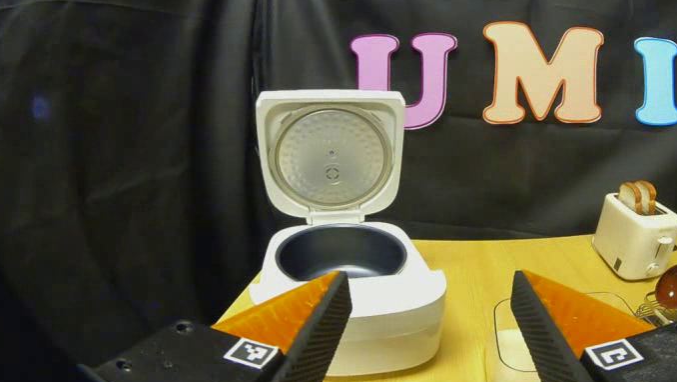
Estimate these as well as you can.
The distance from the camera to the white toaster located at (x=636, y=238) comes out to 37.9cm.
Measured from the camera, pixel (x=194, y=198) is 71.4cm away.
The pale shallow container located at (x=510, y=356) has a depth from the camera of 34.0cm.
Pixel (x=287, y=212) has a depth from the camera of 56.2cm.
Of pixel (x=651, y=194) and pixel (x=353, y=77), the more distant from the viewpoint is pixel (x=353, y=77).
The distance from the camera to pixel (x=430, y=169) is 81.6cm.
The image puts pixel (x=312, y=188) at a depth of 54.4cm.
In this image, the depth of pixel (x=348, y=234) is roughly 55.7cm.
